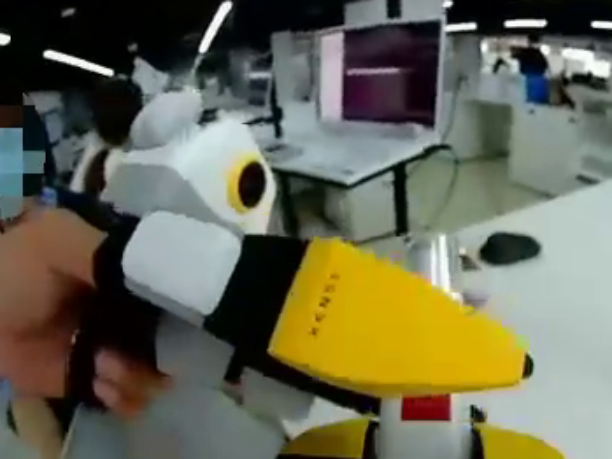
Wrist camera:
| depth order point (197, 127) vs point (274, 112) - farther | Point (274, 112). |
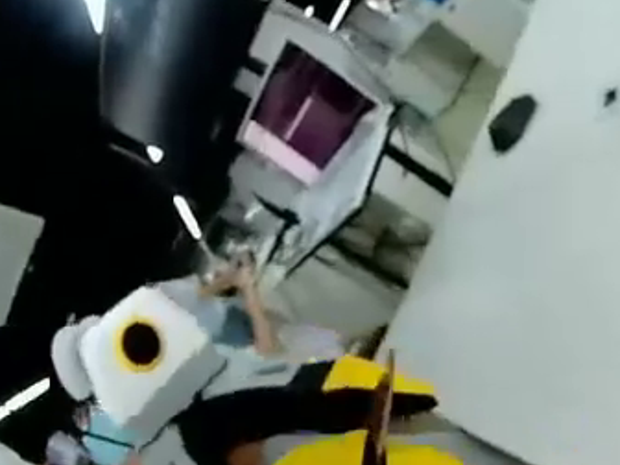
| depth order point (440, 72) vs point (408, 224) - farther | Point (440, 72). |
